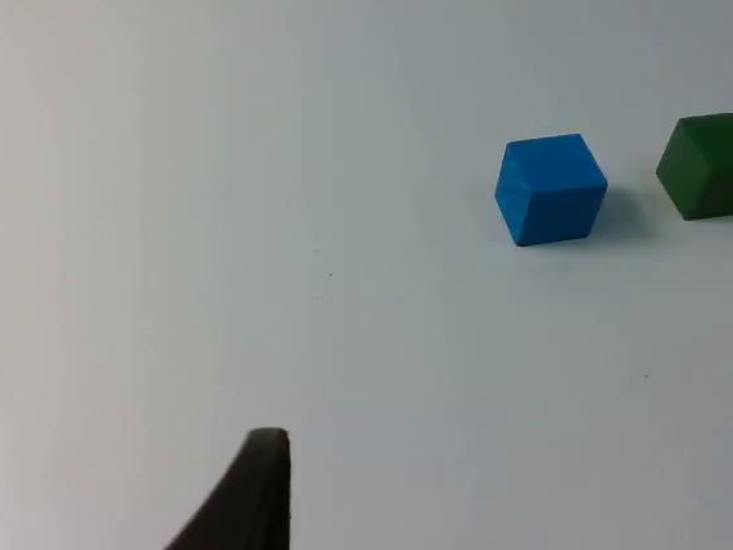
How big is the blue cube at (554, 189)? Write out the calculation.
Physical size ≈ 7.6 cm
Opposite edges: (495, 197), (606, 182)
Size in pixels = √((606 − 495)² + (197 − 182)²) = 112 px
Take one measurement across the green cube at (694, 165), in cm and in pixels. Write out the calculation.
Physical size ≈ 6.8 cm
Opposite edges: (694, 117), (694, 219)
Size in pixels = 219 − 117 = 102 px
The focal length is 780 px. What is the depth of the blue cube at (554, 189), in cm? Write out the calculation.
Depth = focal length × physical size ÷ size in pixels = 780 × 7.6 ÷ 112 = 52.9 cm
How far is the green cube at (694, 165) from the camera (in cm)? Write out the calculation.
Depth = focal length × physical size ÷ size in pixels = 780 × 6.8 ÷ 102 = 52.0 cm
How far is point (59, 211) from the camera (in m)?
0.55
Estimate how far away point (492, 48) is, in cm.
67.4
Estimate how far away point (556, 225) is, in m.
0.52
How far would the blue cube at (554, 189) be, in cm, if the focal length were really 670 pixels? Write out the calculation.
Depth = focal length × physical size ÷ size in pixels = 670 × 7.6 ÷ 112 = 45.5 cm
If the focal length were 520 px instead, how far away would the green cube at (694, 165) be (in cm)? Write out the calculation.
Depth = focal length × physical size ÷ size in pixels = 520 × 6.8 ÷ 102 = 34.7 cm
